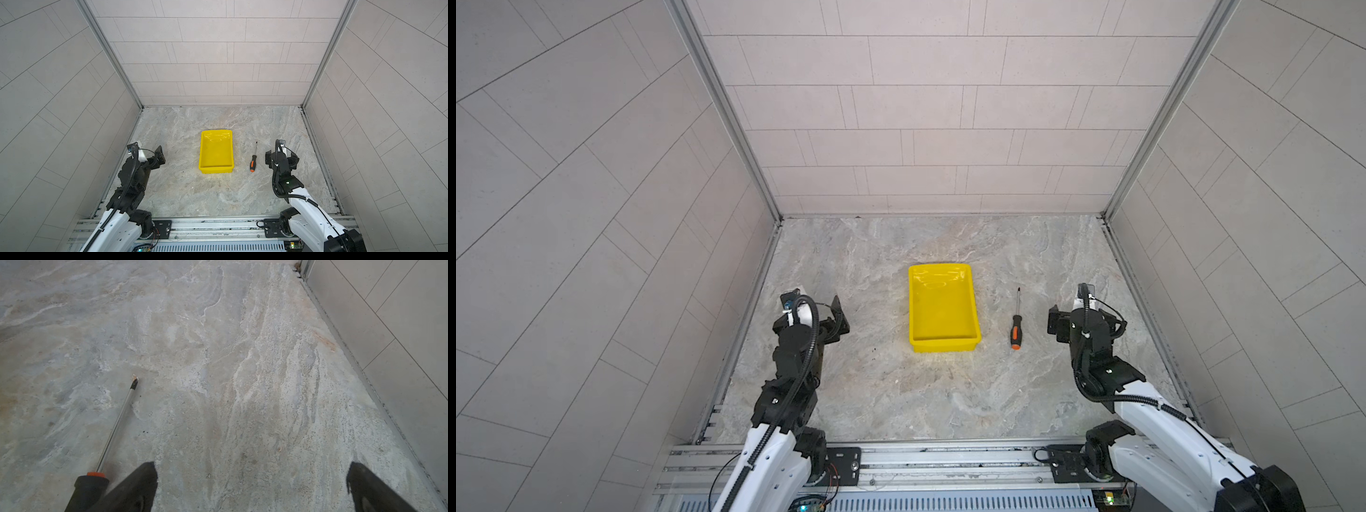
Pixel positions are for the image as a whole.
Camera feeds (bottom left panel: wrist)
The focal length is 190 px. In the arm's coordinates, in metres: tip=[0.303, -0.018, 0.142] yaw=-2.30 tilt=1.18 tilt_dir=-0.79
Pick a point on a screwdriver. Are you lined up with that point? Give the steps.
Screwdriver: pixel (115, 425)
Going straight down, the gripper lands at: (231, 505)
Gap right in the image ≈ -0.129 m
Gap up in the image ≈ 0.065 m
Image right, in the arm's axes = (cos(yaw), sin(yaw)) = (cos(-2.30), sin(-2.30)) = (-0.666, -0.746)
Image up, in the arm's axes = (-sin(yaw), cos(yaw)) = (0.746, -0.666)
Move = gap right × image right + gap up × image up = -0.129 × (-0.666, -0.746) + 0.065 × (0.746, -0.666) = (0.134, 0.053) m
Target = tip + move = (0.303, -0.018) + (0.134, 0.053) = (0.437, 0.035) m
Length of the move = √(0.134² + 0.053²) = 0.144 m
Lined up (within 0.02 m)? 0.144 ≥ 0.02, so no
